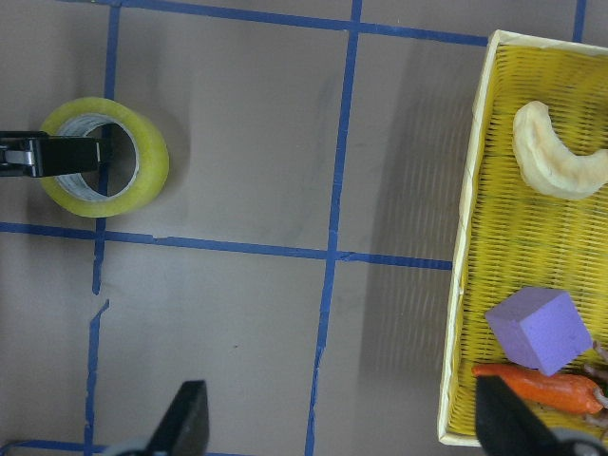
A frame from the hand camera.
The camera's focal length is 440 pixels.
> In this photo, does the point at (69, 187) lie less than 80 centimetres from the point the shot was taken from?
1: Yes
2: No
1
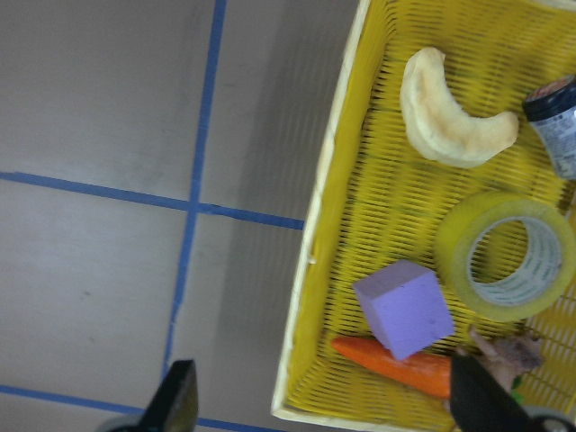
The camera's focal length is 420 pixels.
> In this photo, does the point at (204, 299) lie less than 60 centimetres from the point the shot was taken from?
1: Yes
2: No
1
